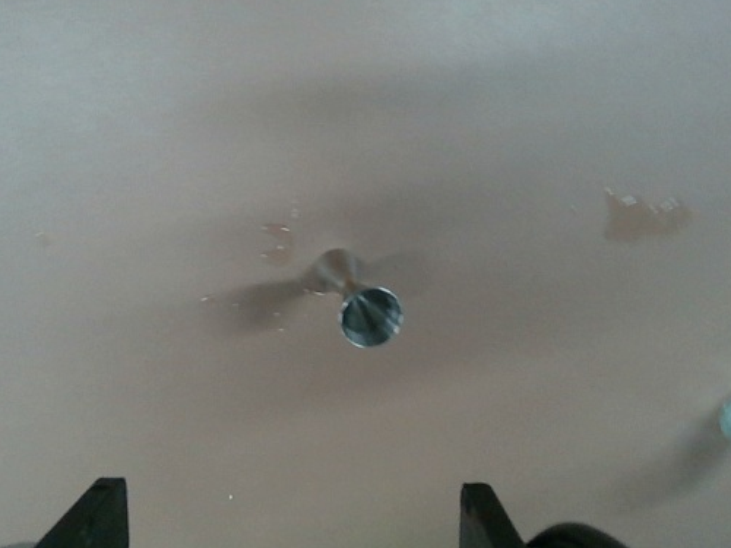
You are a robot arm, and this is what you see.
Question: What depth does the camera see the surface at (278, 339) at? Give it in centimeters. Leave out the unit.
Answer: 53.5

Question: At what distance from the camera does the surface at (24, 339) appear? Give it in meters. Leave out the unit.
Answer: 0.469

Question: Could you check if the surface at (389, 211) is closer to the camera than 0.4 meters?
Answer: Nope.

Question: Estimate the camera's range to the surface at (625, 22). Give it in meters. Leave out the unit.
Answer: 0.537

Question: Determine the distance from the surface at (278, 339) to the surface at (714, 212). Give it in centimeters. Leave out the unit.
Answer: 48.6

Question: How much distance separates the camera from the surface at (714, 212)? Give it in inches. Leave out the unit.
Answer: 24.9

